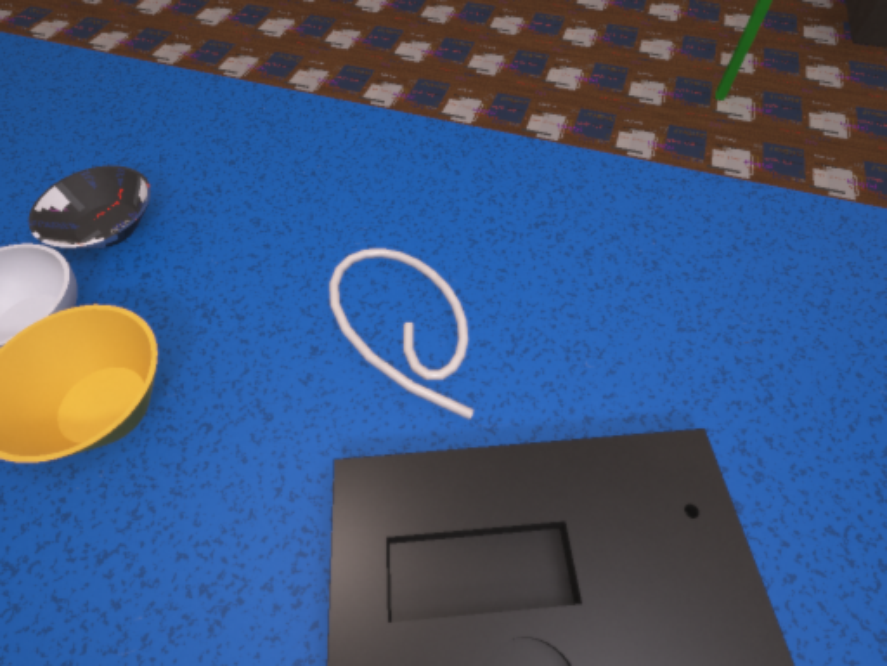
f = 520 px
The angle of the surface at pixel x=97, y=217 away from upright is 89 deg.
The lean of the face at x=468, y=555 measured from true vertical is 90 deg.
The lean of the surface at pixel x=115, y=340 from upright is 30 deg.
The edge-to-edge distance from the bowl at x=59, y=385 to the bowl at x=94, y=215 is 0.07 m.
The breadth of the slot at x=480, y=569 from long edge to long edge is 0.04 m.
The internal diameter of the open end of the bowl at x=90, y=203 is 0.08 m.
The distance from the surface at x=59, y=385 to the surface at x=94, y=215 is 0.15 m.
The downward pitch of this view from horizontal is 57 deg.
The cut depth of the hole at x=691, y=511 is 0.01 m.
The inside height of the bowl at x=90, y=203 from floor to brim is 0.02 m.
